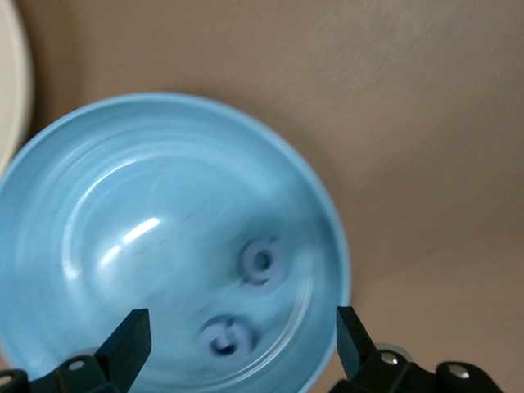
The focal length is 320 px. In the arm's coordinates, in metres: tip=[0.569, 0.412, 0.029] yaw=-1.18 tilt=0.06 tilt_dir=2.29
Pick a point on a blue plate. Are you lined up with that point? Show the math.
Blue plate: pixel (162, 202)
Where the gripper would land: (247, 292)
Error right in the picture: about -0.050 m
Error up in the picture: about 0.054 m
Picture right, in the arm's axes = (cos(yaw), sin(yaw)) = (cos(-1.18), sin(-1.18)) = (0.381, -0.925)
Picture up, in the arm's axes = (-sin(yaw), cos(yaw)) = (0.925, 0.381)
Move = error right * picture right + error up * picture up = -0.050 * (0.381, -0.925) + 0.054 * (0.925, 0.381) = (0.031, 0.067) m
Target = tip + move = (0.569, 0.412) + (0.031, 0.067) = (0.600, 0.479) m
Distance to move = sqrt(0.031^2 + 0.067^2) = 0.074 m
Lined up (within 0.02 m)? 0.074 >= 0.02, so no
